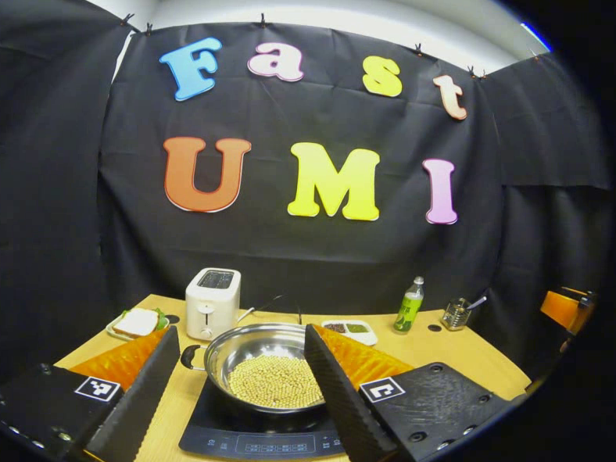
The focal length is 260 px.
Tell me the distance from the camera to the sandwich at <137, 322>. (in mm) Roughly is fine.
501
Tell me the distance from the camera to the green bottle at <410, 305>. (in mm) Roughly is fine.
671
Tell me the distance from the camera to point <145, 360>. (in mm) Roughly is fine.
86
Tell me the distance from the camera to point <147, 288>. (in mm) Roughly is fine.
809
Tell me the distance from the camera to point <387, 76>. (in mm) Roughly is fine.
851
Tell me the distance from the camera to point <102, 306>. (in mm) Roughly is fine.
687
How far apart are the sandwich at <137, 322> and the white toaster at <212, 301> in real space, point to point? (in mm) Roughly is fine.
233
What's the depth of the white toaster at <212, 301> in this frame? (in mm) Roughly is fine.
529
